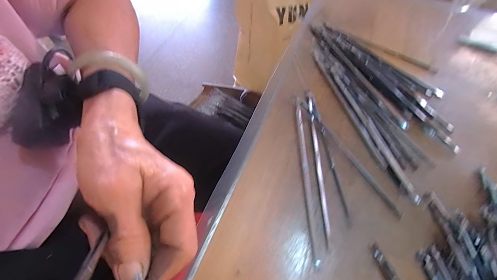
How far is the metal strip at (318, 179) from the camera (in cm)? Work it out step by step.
Opposite edges: (309, 91), (328, 246)
Real span: about 16.5 cm
Span in pixels = sqrt((328 - 309)^2 + (246 - 91)^2) = 156 px
Focal length: about 240 px
Distance = focal length * real span / span in pixels = 240 * 16.5 / 156 = 25.4 cm
